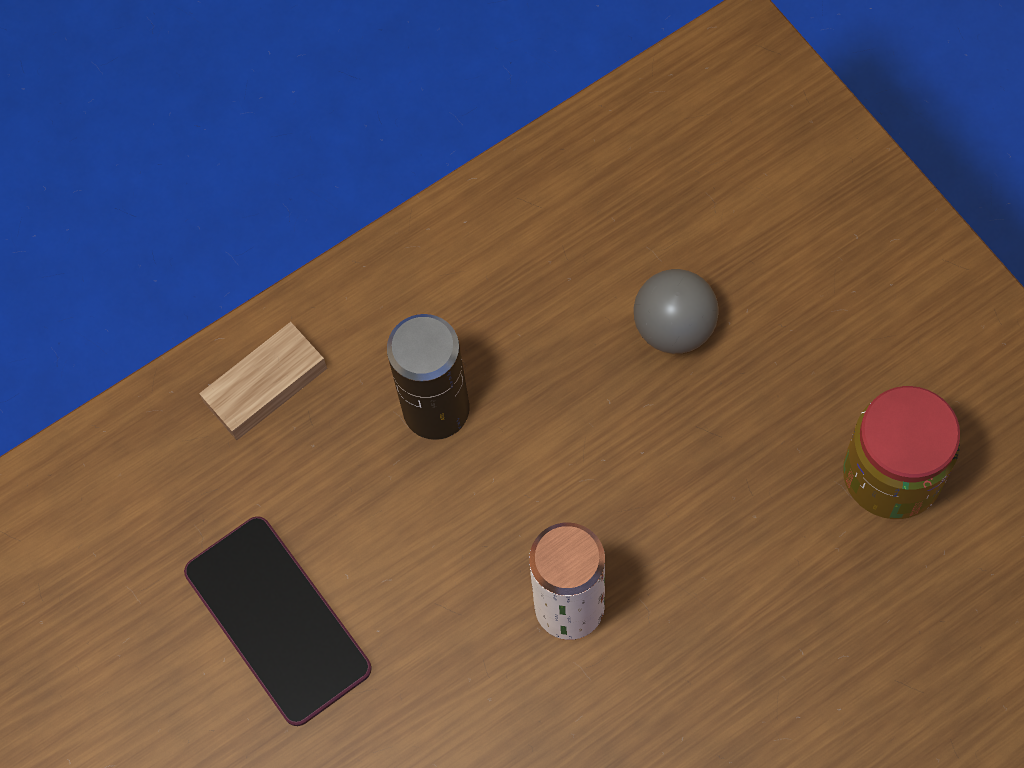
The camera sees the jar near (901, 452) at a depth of 1.41m.
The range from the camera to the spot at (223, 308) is 2.25m.
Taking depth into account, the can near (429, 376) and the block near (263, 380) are 0.18m apart.
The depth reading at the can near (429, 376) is 1.41m.
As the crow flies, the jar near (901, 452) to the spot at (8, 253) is 1.25m.
